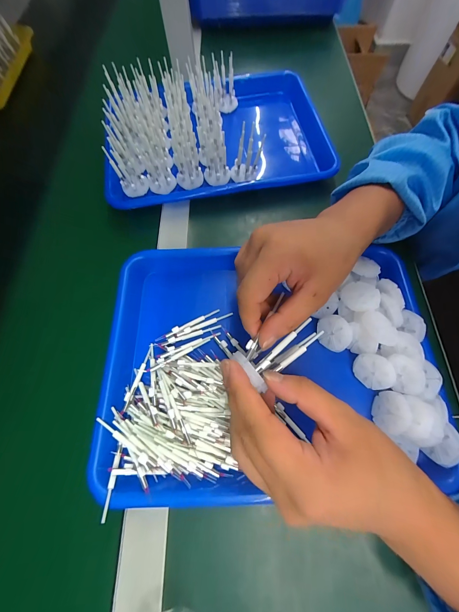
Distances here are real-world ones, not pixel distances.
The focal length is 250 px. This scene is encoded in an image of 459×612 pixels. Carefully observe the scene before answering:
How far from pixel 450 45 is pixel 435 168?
155.6 cm

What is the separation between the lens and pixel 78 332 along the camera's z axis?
759 mm

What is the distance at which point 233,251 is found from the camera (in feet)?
0.973

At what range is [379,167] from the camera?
9.59 inches

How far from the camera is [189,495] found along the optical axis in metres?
0.226

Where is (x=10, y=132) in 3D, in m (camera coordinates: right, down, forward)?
(-0.447, -0.356, 0.498)

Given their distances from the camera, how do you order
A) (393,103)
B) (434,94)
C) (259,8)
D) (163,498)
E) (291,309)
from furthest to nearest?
1. (393,103)
2. (434,94)
3. (259,8)
4. (163,498)
5. (291,309)

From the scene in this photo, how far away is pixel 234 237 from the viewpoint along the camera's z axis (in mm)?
336

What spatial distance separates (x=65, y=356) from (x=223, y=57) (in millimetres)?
783

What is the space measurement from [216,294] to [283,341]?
0.461ft

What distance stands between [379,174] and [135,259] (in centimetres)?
27.9

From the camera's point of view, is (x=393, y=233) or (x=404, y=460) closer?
(x=404, y=460)

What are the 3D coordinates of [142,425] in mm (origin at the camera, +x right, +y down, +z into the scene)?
(-82, 112, 247)

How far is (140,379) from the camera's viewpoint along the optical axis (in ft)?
0.883

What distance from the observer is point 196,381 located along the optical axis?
0.266 metres

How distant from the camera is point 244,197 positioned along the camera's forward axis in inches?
14.00

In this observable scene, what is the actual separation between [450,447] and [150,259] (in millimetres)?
349

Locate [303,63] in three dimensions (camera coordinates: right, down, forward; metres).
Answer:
(0.180, -0.593, 0.565)

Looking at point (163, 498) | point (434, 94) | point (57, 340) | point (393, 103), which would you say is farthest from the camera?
point (393, 103)

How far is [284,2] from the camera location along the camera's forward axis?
0.459 m

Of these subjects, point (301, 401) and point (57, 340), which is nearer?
point (301, 401)

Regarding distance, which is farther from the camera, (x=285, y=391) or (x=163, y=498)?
(x=163, y=498)

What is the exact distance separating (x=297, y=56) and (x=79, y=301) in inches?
34.05
